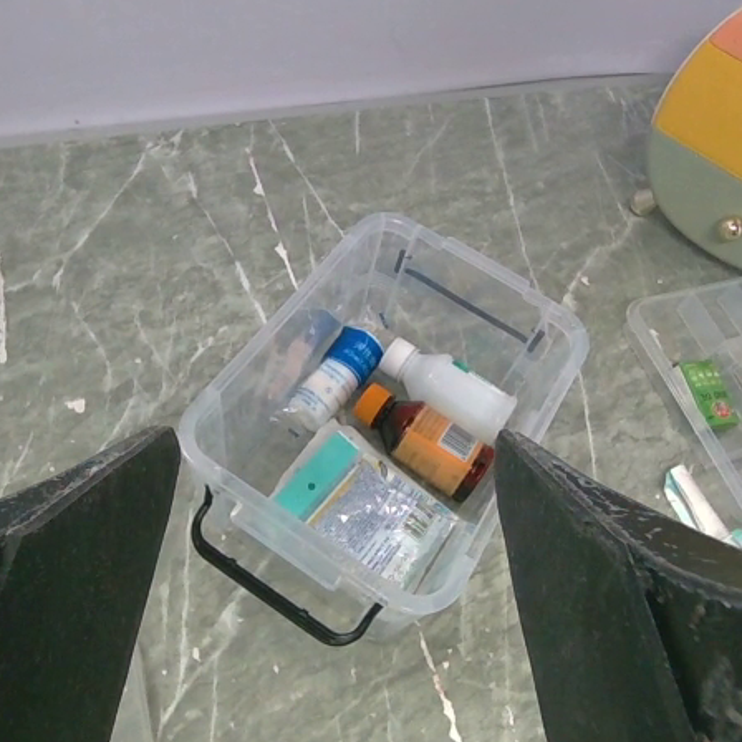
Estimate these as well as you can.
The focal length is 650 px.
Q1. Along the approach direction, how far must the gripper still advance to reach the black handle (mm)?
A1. Moving straight along its axis, the tool tip reaches the level of the black handle after 28 millimetres.

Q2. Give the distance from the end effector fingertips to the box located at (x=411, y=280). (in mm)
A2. The gap between the jaw tips and the box located at (x=411, y=280) is about 326 millimetres.

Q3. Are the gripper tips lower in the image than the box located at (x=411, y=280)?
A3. Yes.

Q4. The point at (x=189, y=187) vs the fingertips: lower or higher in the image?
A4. The point at (x=189, y=187) is higher in the image.

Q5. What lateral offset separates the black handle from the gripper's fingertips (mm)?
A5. The lateral move that lines the hand up with the black handle is 17 millimetres left.

